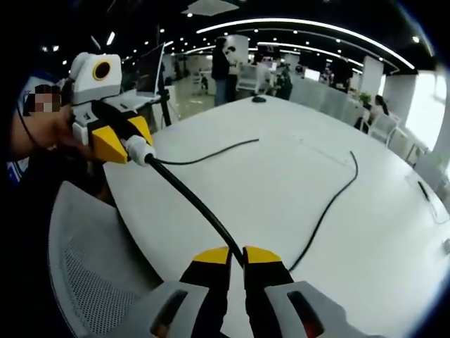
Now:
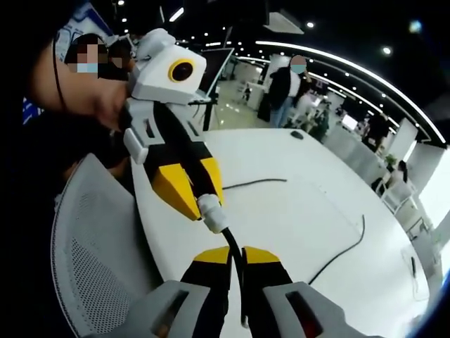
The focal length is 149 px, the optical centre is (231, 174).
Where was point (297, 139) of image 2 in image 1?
[260, 103]
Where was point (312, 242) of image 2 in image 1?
[303, 190]
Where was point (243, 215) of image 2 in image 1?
[219, 186]
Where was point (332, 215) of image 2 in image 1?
[316, 158]
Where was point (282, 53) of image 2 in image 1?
[226, 34]
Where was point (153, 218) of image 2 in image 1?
[136, 219]
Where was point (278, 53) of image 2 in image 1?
[222, 34]
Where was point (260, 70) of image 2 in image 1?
[210, 56]
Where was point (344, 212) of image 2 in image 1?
[329, 152]
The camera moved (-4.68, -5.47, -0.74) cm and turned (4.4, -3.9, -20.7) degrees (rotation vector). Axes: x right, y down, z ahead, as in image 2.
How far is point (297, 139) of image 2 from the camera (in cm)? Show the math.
In image 1: (260, 103)
Lens distortion: too large to triangulate
Estimated depth ~ 90.7 cm
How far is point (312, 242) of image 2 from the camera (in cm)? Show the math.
In image 1: (303, 190)
Lens distortion: too large to triangulate
Estimated depth ~ 32.9 cm
